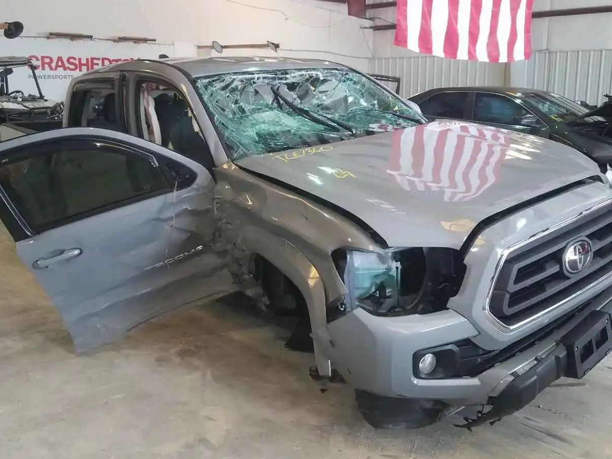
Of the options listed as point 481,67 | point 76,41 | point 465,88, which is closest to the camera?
point 465,88

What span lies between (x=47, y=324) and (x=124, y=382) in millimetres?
1071

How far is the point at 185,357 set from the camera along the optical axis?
3.25 meters

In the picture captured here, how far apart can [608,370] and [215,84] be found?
2.62 m

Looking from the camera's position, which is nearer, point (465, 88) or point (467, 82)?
point (465, 88)

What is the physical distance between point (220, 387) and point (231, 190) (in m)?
0.99

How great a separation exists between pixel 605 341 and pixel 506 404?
1.95ft

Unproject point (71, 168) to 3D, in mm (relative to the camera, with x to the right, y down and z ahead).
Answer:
(-1185, -307, 2926)

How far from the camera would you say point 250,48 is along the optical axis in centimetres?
1357

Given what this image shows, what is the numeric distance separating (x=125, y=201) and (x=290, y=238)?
103 cm

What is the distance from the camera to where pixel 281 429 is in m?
2.55

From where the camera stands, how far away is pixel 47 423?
2683mm

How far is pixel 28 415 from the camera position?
275 cm

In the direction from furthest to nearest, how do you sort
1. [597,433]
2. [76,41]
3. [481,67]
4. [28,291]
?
[481,67], [76,41], [28,291], [597,433]

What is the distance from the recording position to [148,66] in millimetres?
3572

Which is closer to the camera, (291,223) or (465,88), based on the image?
(291,223)

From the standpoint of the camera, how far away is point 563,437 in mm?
2450

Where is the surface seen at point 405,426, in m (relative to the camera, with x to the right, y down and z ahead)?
(0.39, 0.76, 2.25)

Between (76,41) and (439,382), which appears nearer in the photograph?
(439,382)

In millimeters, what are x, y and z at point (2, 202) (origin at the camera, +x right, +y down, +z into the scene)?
(-1423, -127, 2720)

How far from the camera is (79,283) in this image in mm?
2910

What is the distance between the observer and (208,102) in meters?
3.18

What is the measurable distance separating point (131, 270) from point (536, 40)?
1254 centimetres
